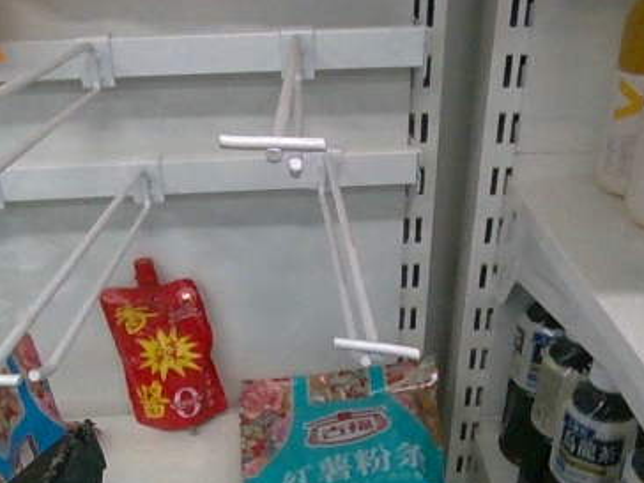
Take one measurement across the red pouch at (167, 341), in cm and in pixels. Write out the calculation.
Real size ≈ 8.9 cm
Opposite edges: (121, 356), (210, 329)
Size in pixels = √((210 − 121)² + (356 − 329)²) = 93 px
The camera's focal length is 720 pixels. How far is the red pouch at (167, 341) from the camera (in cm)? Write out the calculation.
Distance = focal length × real size / size in pixels = 720 × 8.9 / 93 = 68.9 cm
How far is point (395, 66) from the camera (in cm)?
56.6
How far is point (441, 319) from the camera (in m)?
0.74
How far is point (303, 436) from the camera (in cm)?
65.0
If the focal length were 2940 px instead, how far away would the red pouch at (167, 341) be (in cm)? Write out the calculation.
Distance = focal length × real size / size in pixels = 2940 × 8.9 / 93 = 281.4 cm
